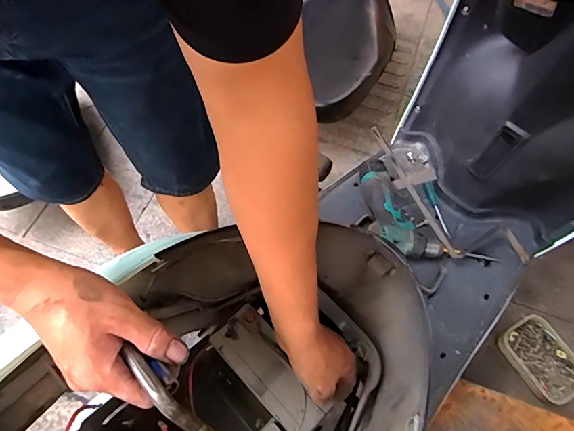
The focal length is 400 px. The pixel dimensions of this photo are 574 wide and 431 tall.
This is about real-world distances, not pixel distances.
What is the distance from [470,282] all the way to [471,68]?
1.288 feet

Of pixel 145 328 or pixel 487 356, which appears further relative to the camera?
pixel 487 356

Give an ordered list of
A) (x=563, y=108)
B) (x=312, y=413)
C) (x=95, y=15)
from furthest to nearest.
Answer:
(x=563, y=108) > (x=312, y=413) > (x=95, y=15)

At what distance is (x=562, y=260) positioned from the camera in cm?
109.1

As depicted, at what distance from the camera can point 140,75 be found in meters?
0.487

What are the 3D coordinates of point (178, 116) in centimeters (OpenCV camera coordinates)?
(-16.3, -14.7, 58.7)

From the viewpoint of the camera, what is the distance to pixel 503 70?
26.68 inches

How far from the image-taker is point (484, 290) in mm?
742

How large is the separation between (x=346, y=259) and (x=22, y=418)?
40.1 centimetres

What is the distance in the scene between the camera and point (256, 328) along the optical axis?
538 millimetres

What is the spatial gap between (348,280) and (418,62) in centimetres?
111.1

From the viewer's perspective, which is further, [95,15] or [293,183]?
[95,15]

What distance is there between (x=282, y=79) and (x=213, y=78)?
4.7 cm

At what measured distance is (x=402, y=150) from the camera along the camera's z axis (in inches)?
34.72

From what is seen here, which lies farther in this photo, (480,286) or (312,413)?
(480,286)

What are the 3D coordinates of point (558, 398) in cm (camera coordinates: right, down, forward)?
(60.5, 40.9, 90.1)

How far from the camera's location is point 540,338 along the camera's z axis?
96.5cm

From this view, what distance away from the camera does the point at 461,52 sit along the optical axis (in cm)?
74.1

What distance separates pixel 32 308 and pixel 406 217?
64.1 centimetres

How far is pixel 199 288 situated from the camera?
578 millimetres

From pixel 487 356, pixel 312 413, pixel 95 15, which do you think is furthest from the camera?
pixel 487 356

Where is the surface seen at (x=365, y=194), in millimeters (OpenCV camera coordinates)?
(154, -42, 792)

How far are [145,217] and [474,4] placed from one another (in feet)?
2.980
